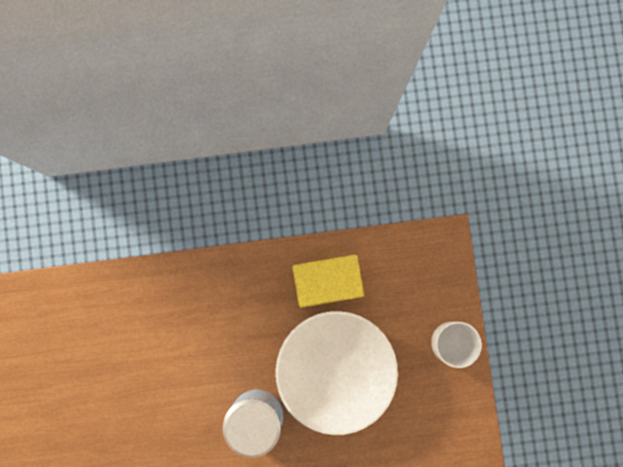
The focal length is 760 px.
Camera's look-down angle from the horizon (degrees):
85°
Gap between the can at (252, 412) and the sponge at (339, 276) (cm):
12.9 cm
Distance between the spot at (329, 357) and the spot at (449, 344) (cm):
17.2 cm
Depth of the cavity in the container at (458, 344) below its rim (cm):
4.1 cm
